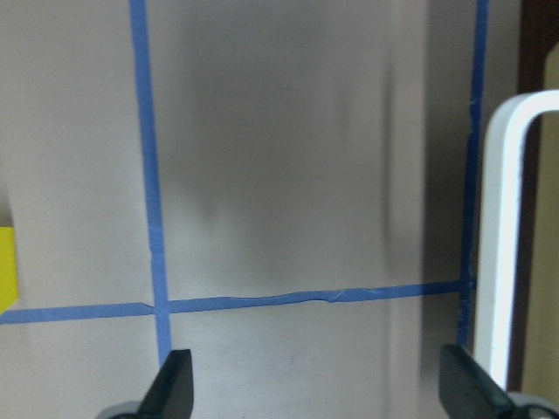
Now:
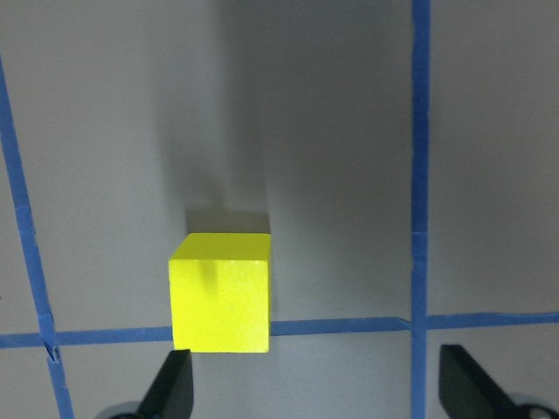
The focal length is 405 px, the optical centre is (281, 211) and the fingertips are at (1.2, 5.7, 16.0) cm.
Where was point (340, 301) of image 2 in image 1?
[82, 290]
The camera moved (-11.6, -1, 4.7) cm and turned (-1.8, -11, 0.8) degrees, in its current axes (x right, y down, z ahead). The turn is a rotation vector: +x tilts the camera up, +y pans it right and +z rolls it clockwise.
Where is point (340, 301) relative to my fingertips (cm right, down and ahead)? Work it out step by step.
Match in image 1: (82, 290)
Lens distortion: small
Corrected for the turn = (82, 290) rotated by (1.8, 11, -0.8) degrees = (173, 274)
Parallax in x = 173 - 340 = -167 px
Pixels from centre = 173 - 281 = -108 px
Depth = (focal length · move right - pixels from centre · move ahead) / parallax = (405 · (-11.6) - (-108) · 4.7) / (-167) = (-4698 - (-507.6)) / (-167) = -4190.4 / (-167) = 25.1 cm
Right of the camera = (x - centre x) · depth / focal length = (340 - 281) · 25.1 / 405 = 3.7 cm
Down from the camera = (y - centre y) · depth / focal length = (301 - 211) · 25.1 / 405 = 5.6 cm
Offset = (right, down, depth) - fingertips = (3.7, 5.6, 25.1) - (1.2, 5.7, 16.0) = (2.5, -0.1, 9.1) cm
Between the fingers? no
